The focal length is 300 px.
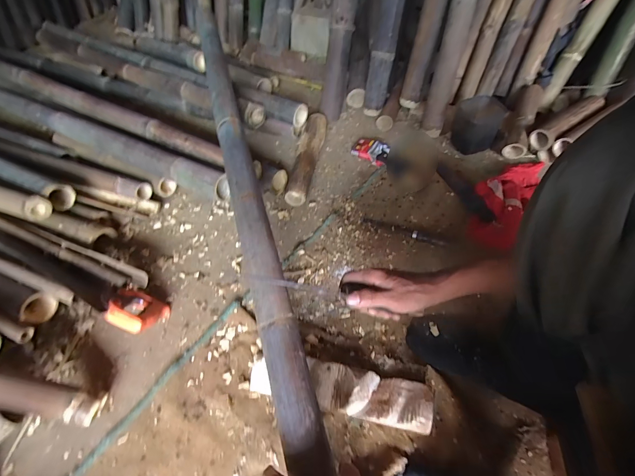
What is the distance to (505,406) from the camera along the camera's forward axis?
515mm

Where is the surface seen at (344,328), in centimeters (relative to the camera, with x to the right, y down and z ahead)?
(5.5, 18.2, 61.1)

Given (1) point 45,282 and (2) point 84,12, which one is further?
(2) point 84,12

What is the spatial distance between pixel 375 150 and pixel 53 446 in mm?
938

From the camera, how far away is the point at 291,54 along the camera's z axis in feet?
4.004

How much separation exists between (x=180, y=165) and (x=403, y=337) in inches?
24.84

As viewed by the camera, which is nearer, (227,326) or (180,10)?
(227,326)

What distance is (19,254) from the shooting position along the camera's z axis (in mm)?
641

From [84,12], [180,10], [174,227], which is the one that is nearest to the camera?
[174,227]

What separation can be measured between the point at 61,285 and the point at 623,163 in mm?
793

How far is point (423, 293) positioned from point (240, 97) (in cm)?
78.4

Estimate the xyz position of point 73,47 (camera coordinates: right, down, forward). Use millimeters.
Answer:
(-1044, -818, 1304)

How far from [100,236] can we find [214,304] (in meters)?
0.328

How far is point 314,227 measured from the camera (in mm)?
774

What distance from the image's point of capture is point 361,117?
1012 millimetres

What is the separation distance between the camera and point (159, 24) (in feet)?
4.936

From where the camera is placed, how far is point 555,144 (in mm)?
781

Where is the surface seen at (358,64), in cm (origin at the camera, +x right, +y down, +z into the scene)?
(15.0, -63.2, 110.9)

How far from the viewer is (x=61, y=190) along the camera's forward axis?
2.427ft

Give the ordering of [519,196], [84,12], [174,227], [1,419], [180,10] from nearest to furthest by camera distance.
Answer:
1. [1,419]
2. [519,196]
3. [174,227]
4. [180,10]
5. [84,12]

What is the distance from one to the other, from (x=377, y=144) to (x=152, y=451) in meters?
0.857

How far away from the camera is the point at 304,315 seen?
63.8 cm
